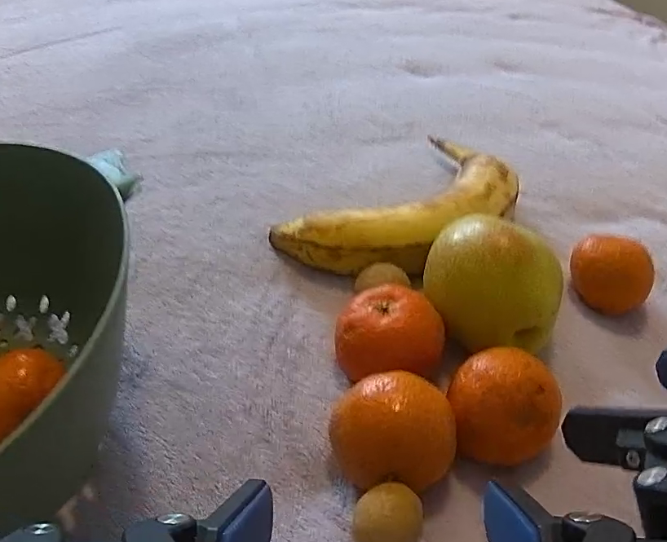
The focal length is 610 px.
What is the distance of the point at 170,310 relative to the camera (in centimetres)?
28.6

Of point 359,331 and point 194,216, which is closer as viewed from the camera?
point 359,331

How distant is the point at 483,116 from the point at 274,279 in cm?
26.0

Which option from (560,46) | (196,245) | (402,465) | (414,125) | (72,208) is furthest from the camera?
(560,46)

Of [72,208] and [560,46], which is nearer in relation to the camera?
[72,208]

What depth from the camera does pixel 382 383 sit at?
219mm

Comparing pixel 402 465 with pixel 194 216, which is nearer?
pixel 402 465

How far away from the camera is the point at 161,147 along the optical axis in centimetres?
40.3

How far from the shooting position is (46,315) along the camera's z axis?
27.1 cm

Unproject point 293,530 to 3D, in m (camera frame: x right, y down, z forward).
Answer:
(-0.015, 0.093, 0.206)

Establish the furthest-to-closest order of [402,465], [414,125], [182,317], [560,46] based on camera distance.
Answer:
[560,46], [414,125], [182,317], [402,465]

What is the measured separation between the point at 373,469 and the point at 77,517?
0.114 m

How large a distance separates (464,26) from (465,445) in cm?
60.4

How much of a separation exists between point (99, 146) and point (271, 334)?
0.222 m

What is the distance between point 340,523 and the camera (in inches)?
8.22

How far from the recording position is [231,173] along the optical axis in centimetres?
38.1

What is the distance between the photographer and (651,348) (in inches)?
11.40

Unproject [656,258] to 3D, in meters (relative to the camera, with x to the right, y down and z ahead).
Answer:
(0.204, -0.013, 0.349)

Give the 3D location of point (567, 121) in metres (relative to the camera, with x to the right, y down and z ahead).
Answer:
(0.200, -0.134, 0.493)

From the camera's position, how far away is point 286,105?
46.2 centimetres

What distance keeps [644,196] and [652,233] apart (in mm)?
50

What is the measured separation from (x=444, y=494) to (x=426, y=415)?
0.037 meters

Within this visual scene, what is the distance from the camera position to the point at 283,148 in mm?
408
